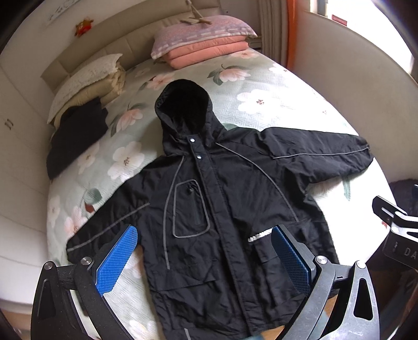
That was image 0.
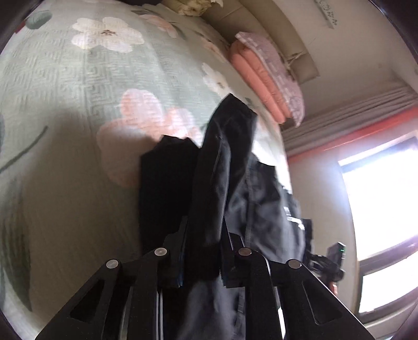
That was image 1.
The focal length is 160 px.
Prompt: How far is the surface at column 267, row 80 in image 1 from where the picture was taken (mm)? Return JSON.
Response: {"value_mm": 830}

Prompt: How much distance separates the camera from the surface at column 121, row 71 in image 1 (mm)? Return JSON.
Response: {"value_mm": 211}

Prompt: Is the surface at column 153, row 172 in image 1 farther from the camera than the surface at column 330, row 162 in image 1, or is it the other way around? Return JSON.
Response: {"value": "surface at column 330, row 162 in image 1"}

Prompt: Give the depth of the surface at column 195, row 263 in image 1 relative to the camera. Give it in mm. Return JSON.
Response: {"value_mm": 87}

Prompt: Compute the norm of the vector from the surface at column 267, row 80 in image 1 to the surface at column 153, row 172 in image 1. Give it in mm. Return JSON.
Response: {"value_mm": 993}

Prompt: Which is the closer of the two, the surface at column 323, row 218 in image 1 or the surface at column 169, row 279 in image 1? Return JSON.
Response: {"value": "surface at column 169, row 279 in image 1"}

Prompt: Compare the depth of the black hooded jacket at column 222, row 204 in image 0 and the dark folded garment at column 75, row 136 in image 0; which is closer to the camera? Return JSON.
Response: {"value": "black hooded jacket"}

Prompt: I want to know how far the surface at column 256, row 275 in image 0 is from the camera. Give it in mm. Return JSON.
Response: {"value_mm": 355}

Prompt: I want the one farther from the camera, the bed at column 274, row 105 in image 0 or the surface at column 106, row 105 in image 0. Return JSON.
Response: {"value": "surface at column 106, row 105 in image 0"}

